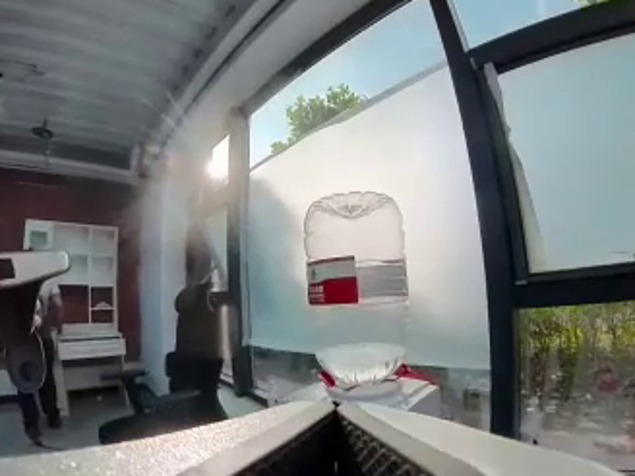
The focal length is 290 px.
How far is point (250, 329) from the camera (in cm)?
196.9
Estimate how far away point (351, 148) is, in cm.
138.1
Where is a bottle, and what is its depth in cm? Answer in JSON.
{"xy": [353, 233], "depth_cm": 60.9}
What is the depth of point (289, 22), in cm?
135.9
